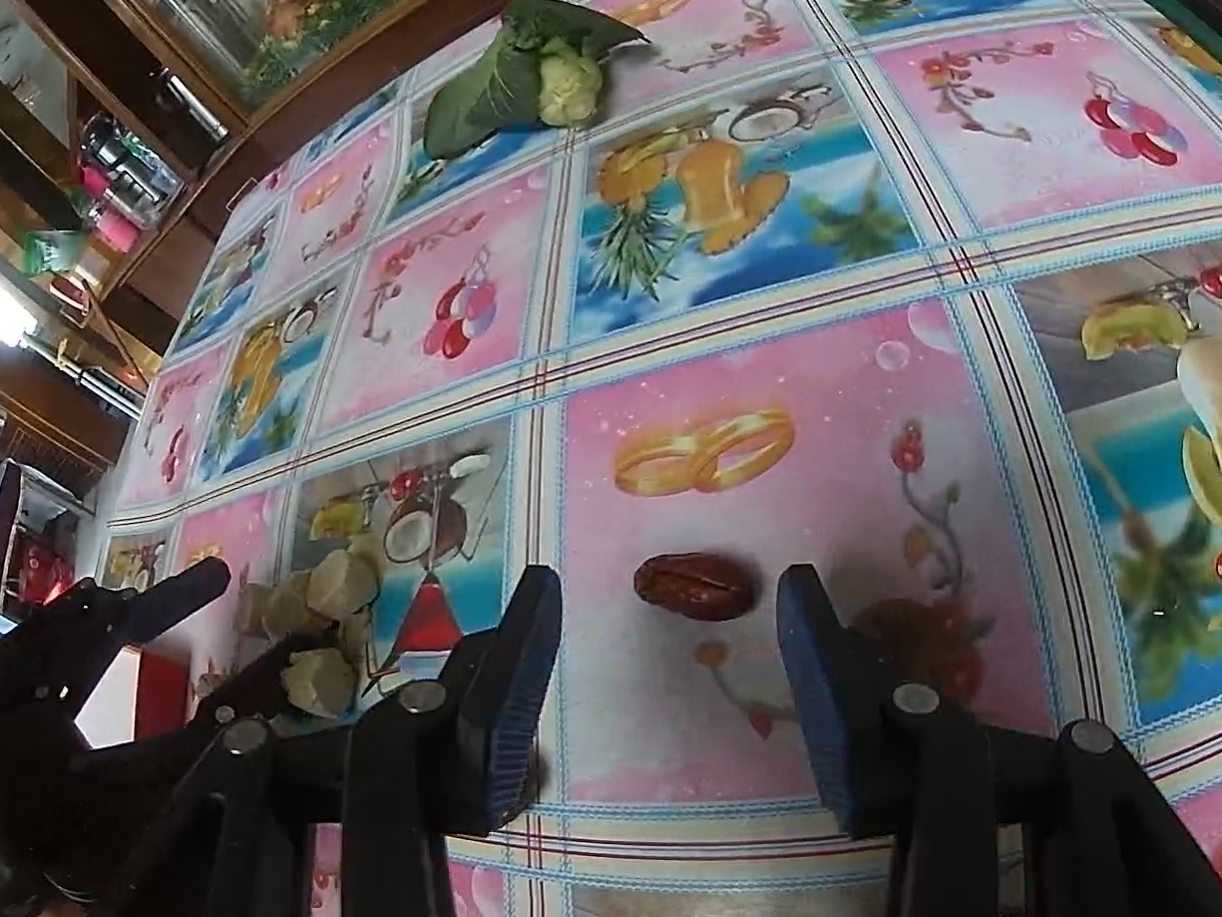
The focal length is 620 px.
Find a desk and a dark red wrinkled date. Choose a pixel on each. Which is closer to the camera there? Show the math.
Desk: at (873, 250), depth ≈ 18.2 cm
Dark red wrinkled date: at (695, 585), depth ≈ 14.3 cm
Depths: 14.3 < 18.2
Answer: dark red wrinkled date
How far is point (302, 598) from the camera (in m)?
0.189
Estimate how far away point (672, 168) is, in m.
0.241
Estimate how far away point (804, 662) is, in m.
0.096
